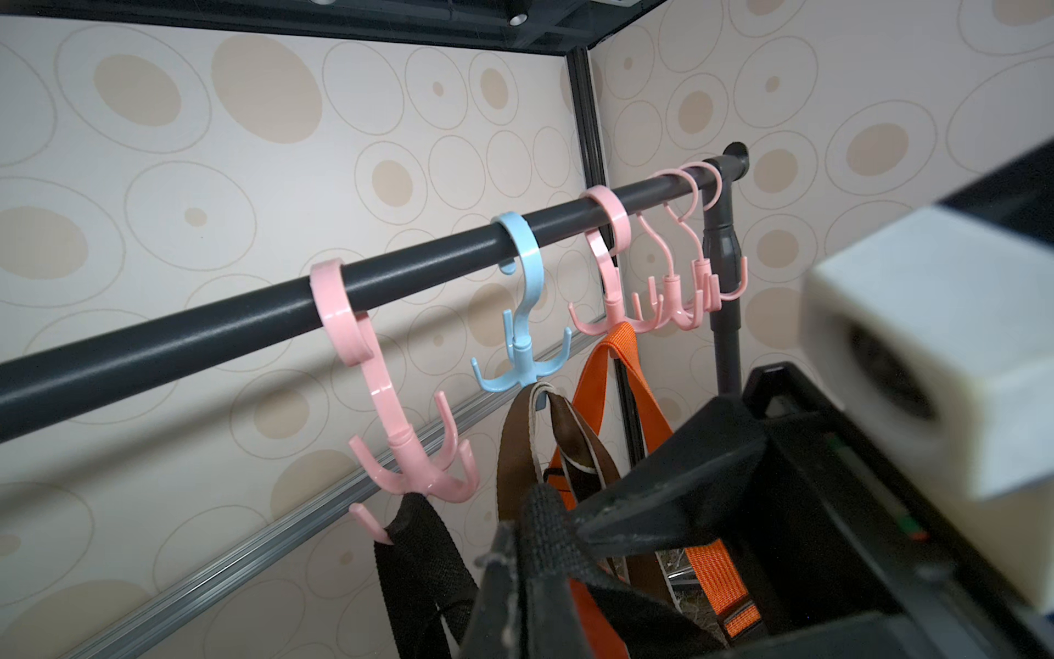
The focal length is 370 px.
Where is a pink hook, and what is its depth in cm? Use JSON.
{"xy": [349, 328], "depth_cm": 12.9}
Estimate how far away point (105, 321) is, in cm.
34.8
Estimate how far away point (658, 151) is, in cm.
67.7
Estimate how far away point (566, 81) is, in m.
0.72
